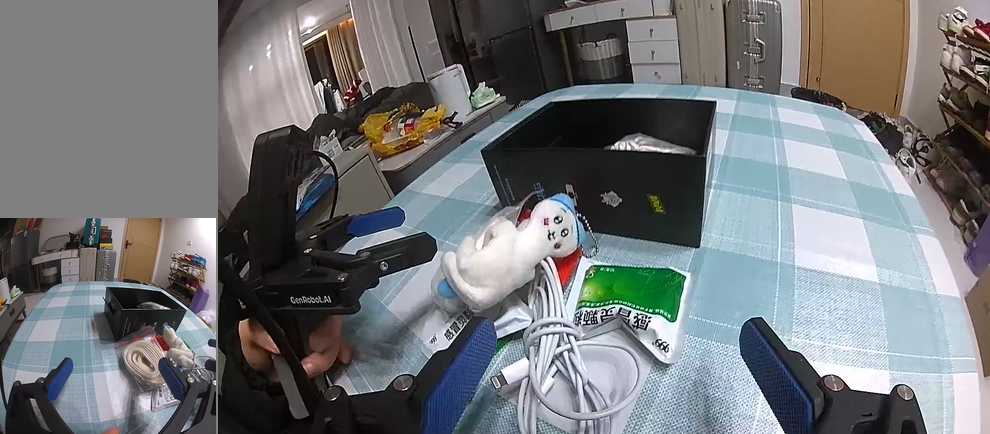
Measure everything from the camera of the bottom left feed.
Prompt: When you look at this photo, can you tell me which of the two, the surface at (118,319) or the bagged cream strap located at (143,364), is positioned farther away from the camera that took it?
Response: Probably the surface at (118,319).

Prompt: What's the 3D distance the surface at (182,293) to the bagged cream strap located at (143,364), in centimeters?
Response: Somewhere around 174.6 cm.

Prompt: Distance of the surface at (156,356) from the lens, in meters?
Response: I'd say 0.130 m.

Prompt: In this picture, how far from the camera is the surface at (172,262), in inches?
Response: It's 48.8 in away.

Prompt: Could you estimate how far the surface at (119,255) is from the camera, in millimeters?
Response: Roughly 1904 mm.

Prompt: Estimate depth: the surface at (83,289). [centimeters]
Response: It's roughly 43.6 cm from the lens.

